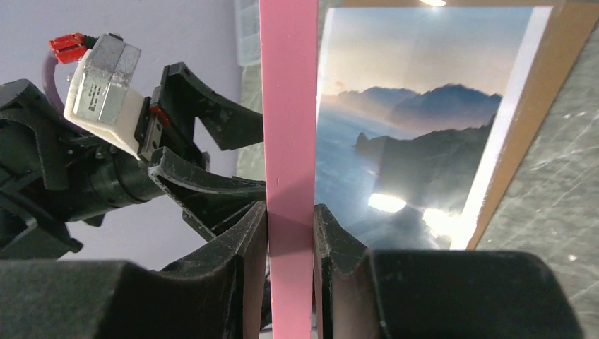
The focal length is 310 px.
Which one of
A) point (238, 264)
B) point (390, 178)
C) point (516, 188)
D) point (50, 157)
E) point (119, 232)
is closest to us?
point (238, 264)

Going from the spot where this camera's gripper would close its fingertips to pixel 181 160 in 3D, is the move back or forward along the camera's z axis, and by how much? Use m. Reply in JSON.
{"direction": "forward", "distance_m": 0.060}

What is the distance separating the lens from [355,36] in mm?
455

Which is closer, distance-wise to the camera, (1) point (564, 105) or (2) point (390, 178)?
(1) point (564, 105)

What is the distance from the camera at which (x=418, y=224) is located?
1.401 feet

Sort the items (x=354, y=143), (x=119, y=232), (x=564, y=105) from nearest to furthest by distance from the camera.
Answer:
(x=564, y=105) < (x=354, y=143) < (x=119, y=232)

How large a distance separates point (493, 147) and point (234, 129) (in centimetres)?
28.9

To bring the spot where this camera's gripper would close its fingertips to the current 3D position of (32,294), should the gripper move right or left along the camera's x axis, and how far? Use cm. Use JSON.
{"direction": "left", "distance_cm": 2.2}

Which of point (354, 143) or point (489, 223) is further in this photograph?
point (354, 143)

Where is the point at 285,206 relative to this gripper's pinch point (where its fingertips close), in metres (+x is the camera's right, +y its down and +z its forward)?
(-0.002, -0.002, -0.019)

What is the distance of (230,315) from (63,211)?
10.23 inches

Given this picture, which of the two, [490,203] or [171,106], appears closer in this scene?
[171,106]

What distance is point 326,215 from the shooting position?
11.7 cm

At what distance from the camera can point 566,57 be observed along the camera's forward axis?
0.292m

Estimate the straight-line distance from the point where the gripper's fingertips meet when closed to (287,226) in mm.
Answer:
17

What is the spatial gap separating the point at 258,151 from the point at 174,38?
0.896 ft

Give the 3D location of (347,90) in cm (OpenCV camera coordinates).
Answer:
(6.7, -12.1, 48.1)

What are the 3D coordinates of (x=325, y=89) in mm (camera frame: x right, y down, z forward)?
(35, -131, 510)

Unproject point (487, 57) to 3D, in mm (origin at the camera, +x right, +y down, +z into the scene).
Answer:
(203, -123, 338)

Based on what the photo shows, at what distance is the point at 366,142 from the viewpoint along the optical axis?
0.467m

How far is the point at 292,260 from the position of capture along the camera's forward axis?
140 millimetres

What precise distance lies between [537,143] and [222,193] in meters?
0.324

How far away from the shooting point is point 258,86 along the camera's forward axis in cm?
63.8

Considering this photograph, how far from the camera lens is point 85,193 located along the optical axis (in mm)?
247

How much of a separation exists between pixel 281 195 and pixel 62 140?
20.2cm

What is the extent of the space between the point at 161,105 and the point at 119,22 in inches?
15.58

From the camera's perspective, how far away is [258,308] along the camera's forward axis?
0.347 ft
